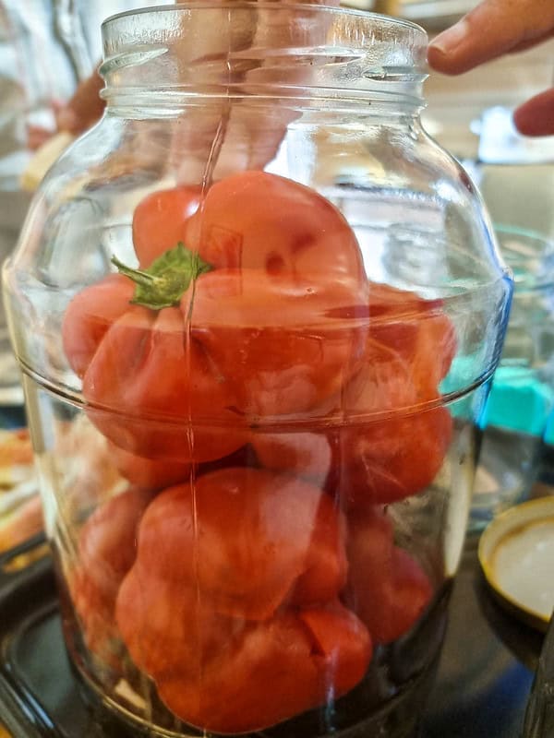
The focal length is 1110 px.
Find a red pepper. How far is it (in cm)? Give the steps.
Pixel: (218, 327)
Edges: (90, 416), (351, 236)
Size in the image = sqrt((351 - 90)**2 + (416 - 236)**2) = 317 px
Actual size ~ 9.0 cm
Depth = focal length * actual size / size in the image = 1110 * 9.0 / 317 = 31.5 cm
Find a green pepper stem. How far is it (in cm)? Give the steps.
Pixel: (164, 277)
Edges: (135, 289), (205, 262)
Size in the image = sqrt((205 - 135)**2 + (289 - 262)**2) = 75 px
Actual size ~ 2.2 cm
Depth = focal length * actual size / size in the image = 1110 * 2.2 / 75 = 32.6 cm
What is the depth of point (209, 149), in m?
0.370
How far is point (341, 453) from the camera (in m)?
0.324
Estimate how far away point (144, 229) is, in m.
0.341
